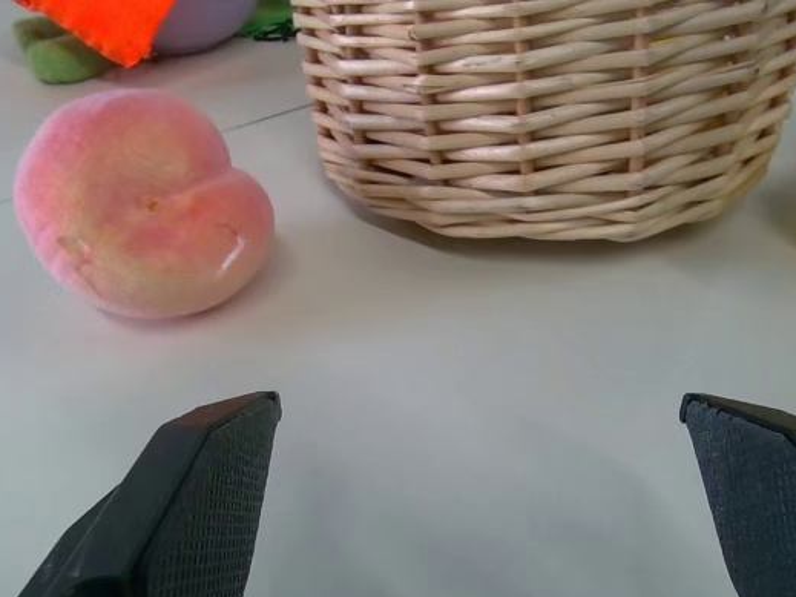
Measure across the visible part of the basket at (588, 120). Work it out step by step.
Real span ≈ 17.3 cm
Edge pixels: (315, 120), (782, 120)
Span in the image = 782 - 315 = 467 px
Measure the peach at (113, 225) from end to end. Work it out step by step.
Real span ≈ 6.8 cm
Edge pixels: (52, 274), (223, 141)
Span in the image = sqrt((223 - 52)^2 + (274 - 141)^2) = 217 px
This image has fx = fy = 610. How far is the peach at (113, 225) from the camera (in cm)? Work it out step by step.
Distance = focal length * real span / span in the image = 610 * 6.8 / 217 = 19.1 cm
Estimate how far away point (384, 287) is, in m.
0.215
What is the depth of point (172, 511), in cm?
6.6
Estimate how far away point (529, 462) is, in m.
0.156
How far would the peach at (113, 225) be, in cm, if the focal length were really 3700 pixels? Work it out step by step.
Distance = focal length * real span / span in the image = 3700 * 6.8 / 217 = 115.9 cm
